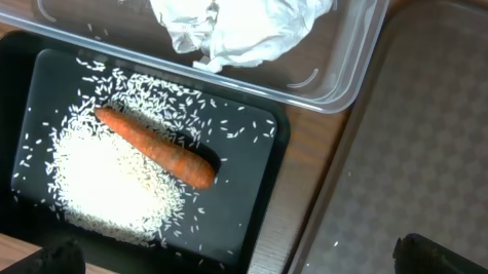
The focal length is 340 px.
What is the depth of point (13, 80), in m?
0.318
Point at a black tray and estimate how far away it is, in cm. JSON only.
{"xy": [36, 72], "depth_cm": 33.3}
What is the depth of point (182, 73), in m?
0.269
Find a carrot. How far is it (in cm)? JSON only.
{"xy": [180, 161], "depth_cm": 30.0}
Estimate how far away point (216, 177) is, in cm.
32.4
